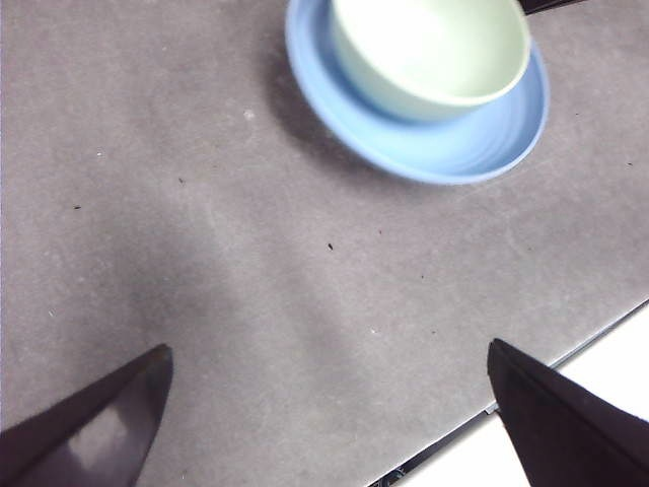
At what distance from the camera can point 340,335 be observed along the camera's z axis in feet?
1.05

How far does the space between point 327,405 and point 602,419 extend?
0.24 meters

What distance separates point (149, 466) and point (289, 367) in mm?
98

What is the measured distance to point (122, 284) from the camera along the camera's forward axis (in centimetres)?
30.8

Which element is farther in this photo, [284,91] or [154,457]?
[284,91]

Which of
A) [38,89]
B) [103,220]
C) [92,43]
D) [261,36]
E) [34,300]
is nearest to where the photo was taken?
[34,300]

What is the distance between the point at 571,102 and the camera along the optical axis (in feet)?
1.54

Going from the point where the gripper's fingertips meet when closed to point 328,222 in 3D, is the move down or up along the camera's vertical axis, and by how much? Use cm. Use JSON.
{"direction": "up", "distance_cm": 4.6}

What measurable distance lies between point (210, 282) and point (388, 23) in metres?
0.27

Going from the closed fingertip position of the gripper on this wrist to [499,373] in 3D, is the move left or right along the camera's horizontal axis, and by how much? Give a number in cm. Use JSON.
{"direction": "right", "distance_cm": 4.0}

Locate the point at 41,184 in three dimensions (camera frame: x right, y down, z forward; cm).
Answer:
(-20.6, -4.2, 32.8)

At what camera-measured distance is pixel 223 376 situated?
29.5 cm

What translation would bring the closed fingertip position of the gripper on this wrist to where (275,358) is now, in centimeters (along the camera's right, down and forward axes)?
(-3.9, 4.7, 18.2)

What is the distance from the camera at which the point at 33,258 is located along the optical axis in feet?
1.00

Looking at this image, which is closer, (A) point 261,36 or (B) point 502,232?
(B) point 502,232

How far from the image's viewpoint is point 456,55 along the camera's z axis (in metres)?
0.40

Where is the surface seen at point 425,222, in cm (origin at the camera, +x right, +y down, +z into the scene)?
(7.6, -1.7, 37.3)

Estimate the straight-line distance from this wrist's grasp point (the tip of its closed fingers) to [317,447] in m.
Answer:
0.19

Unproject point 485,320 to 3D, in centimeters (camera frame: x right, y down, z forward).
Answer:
(11.5, 5.7, 34.6)

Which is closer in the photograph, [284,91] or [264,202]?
[264,202]

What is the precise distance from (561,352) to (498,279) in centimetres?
6.9

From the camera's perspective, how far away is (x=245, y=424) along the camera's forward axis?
28.6 cm

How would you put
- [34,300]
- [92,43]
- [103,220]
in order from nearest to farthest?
[34,300]
[103,220]
[92,43]

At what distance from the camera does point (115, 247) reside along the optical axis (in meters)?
0.32

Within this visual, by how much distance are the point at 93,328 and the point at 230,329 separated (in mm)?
84

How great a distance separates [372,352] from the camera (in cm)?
32.0
